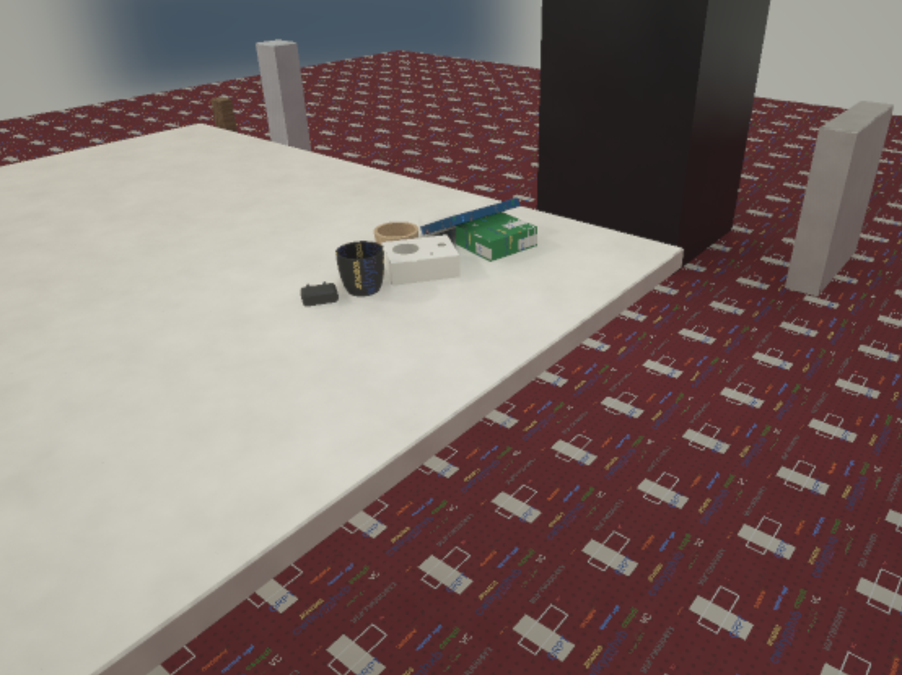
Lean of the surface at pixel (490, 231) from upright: 89°
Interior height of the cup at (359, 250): 4.6 centimetres
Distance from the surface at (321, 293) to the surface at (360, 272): 5.0 centimetres
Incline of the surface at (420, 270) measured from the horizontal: 90°
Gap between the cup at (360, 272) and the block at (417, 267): 0.7 centimetres
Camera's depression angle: 30°
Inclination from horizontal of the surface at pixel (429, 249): 1°
